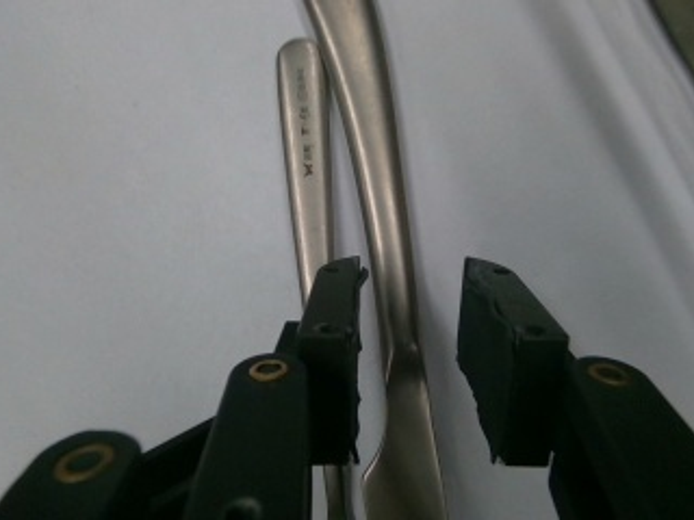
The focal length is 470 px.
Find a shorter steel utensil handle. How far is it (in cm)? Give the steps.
Pixel: (306, 139)
Edge pixels: (287, 173), (328, 170)
Size in pixels = √((328 - 287)² + (173 - 170)²) = 41 px
Actual size ≈ 1.1 cm
Depth = focal length · actual size / size in pixels = 470 · 1.1 / 41 = 12.6 cm
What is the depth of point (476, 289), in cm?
8.8
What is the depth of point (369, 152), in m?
0.122
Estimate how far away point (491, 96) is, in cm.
12.6
